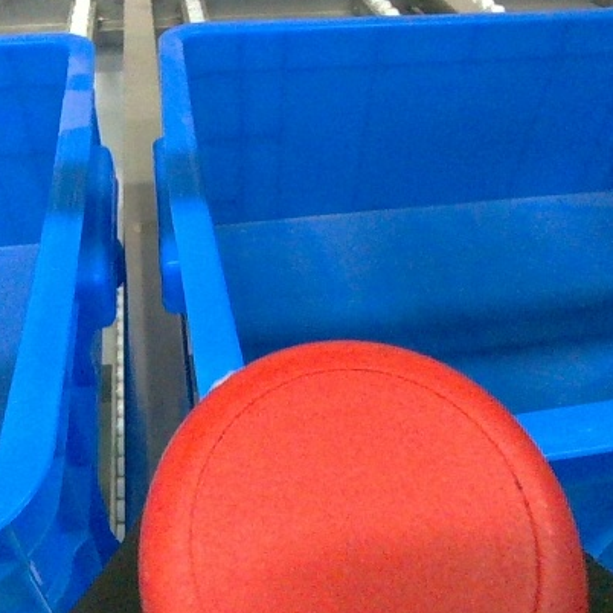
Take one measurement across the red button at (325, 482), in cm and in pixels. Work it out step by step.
Physical size ≈ 4.8 cm
Edge pixels: (153, 482), (558, 482)
Size in pixels = 558 - 153 = 405 px
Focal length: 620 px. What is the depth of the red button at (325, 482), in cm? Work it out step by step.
Depth = focal length × physical size / size in pixels = 620 × 4.8 / 405 = 7.3 cm
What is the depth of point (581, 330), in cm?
42.7
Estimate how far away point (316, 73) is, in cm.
41.6
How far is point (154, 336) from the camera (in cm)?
38.6
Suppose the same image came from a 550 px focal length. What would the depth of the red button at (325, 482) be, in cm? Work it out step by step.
Depth = focal length × physical size / size in pixels = 550 × 4.8 / 405 = 6.5 cm
